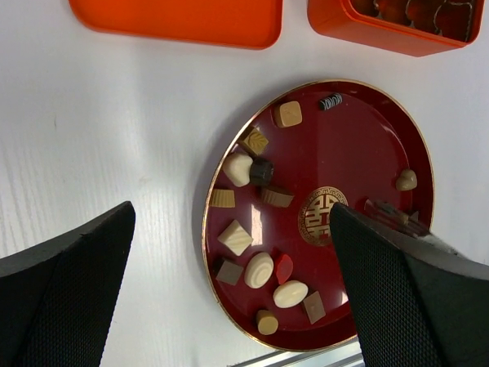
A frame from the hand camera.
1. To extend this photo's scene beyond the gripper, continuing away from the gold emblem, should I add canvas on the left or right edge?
Left
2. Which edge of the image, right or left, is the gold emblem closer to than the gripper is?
Right
